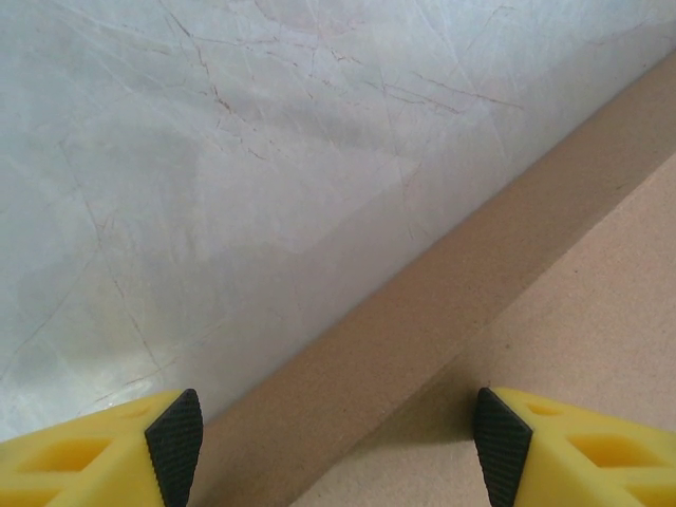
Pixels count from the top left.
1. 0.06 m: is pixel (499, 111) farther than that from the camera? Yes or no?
yes
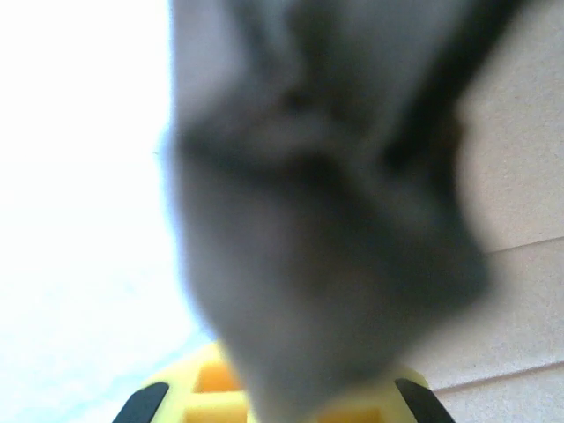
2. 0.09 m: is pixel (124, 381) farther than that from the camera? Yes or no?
yes
